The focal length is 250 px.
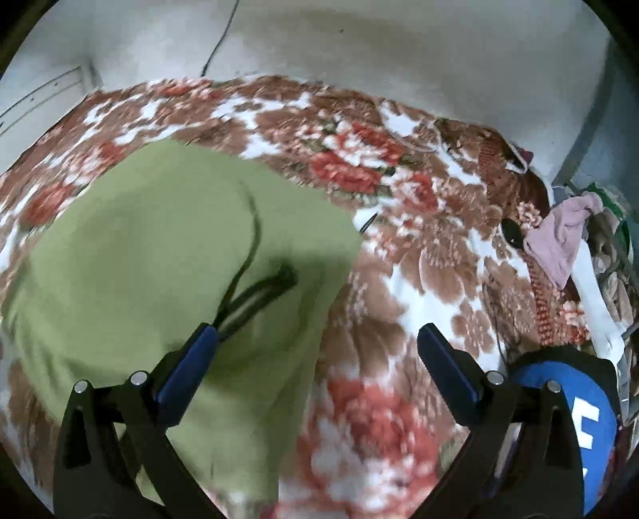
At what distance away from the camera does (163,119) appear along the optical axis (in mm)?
480

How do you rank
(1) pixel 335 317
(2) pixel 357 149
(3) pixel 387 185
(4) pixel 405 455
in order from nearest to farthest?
(4) pixel 405 455
(1) pixel 335 317
(3) pixel 387 185
(2) pixel 357 149

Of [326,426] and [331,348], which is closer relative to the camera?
[326,426]

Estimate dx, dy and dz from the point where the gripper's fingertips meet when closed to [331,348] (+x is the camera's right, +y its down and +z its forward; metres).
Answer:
(0.009, 0.049, 0.098)

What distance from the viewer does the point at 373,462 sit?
0.510 feet

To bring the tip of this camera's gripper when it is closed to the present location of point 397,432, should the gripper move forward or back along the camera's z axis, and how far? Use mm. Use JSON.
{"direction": "forward", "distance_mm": 47}

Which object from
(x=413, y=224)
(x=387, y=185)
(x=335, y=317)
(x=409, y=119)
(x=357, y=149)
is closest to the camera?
(x=335, y=317)

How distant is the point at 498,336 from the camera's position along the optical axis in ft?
0.92

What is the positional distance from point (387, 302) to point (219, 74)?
0.86 m

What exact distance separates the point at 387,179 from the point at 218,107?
19.56 inches

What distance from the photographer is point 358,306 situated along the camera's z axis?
267 millimetres

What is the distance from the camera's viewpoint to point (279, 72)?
0.59 meters

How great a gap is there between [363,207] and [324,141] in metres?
0.22

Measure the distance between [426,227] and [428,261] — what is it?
81 mm

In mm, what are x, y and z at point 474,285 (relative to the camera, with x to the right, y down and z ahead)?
(241, 40, 329)

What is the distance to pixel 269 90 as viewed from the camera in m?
0.57

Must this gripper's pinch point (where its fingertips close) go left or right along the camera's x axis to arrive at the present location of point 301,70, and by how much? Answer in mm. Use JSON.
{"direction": "left", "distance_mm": 59}

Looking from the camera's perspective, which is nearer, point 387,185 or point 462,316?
point 462,316

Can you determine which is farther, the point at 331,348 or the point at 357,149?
the point at 357,149

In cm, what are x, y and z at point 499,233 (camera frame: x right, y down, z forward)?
(40.2, -6.1, 44.2)

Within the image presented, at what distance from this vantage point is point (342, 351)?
227 mm

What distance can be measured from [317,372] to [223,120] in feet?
1.93

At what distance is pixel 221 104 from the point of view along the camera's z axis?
1.790 feet

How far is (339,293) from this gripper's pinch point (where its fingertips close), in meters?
0.15

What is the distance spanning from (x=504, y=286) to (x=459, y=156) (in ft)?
1.33

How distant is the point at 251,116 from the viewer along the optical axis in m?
0.52

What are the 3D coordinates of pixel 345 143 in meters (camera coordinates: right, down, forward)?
(0.056, -0.262, 0.506)
